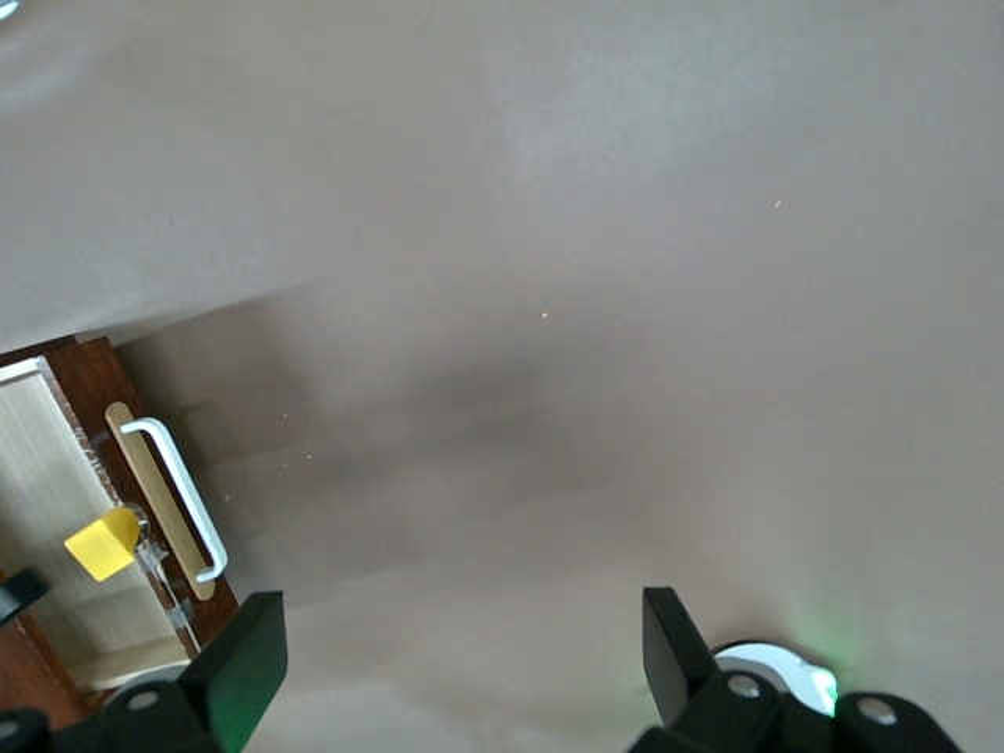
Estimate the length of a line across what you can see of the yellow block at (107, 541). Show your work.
True size ~ 4.9 cm
Edges: (94, 522), (124, 566)
Apparent size = sqrt((124 - 94)**2 + (566 - 522)**2) = 53 px
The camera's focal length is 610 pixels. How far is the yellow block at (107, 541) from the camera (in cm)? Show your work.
Depth = focal length * true size / apparent size = 610 * 4.9 / 53 = 56.4 cm
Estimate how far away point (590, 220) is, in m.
0.597
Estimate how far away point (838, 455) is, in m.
0.648
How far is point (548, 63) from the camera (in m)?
0.558
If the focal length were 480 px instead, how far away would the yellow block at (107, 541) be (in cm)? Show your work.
Depth = focal length * true size / apparent size = 480 * 4.9 / 53 = 44.4 cm
